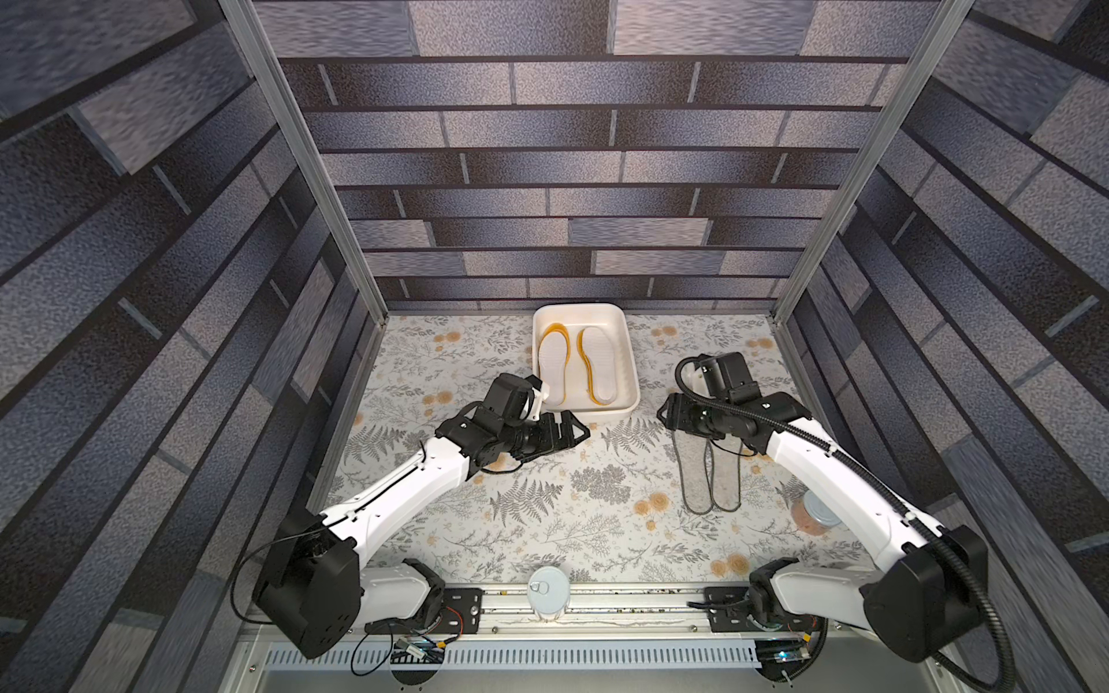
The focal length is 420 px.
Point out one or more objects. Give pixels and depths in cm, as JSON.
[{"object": "aluminium front rail", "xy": [636, 608], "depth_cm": 77.4}]
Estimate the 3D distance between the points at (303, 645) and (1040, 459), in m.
0.955
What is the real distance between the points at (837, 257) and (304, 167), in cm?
125.1
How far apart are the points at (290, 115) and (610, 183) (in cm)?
66.8
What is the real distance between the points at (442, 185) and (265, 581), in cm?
82.4
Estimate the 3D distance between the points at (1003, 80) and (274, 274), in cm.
126.5
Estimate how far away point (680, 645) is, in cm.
72.7
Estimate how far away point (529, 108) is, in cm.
85.3
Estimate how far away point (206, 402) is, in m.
0.657
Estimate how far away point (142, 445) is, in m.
0.554
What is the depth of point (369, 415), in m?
1.025
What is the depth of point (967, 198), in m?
0.693
